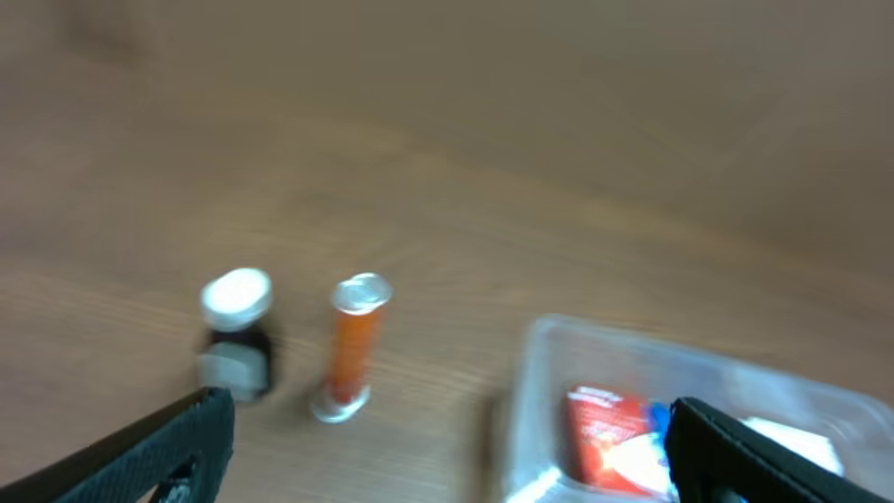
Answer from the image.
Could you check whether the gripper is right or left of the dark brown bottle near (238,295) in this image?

right

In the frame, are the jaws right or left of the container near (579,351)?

left

